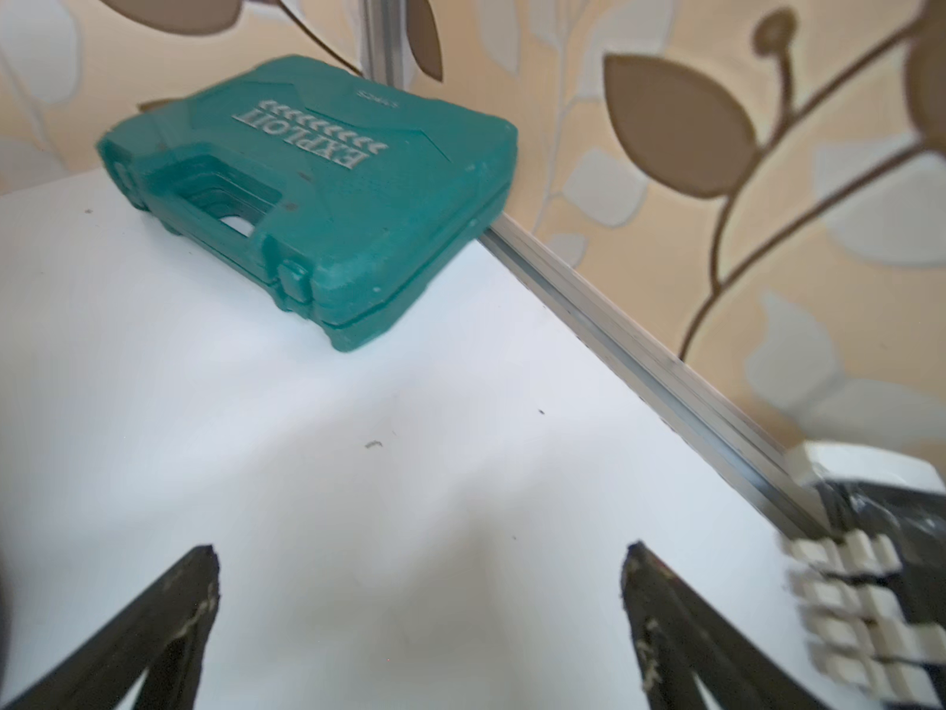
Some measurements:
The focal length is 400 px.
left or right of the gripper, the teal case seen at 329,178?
Left

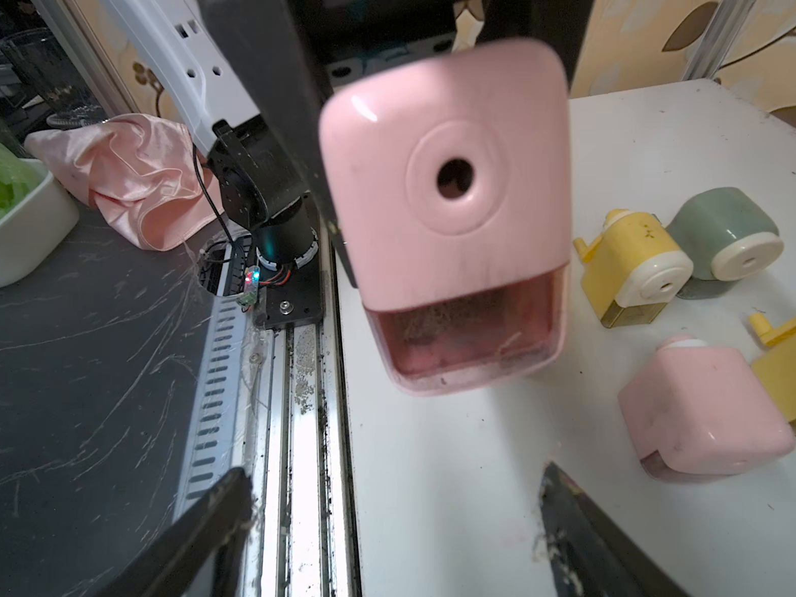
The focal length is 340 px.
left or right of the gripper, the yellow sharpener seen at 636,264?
Right

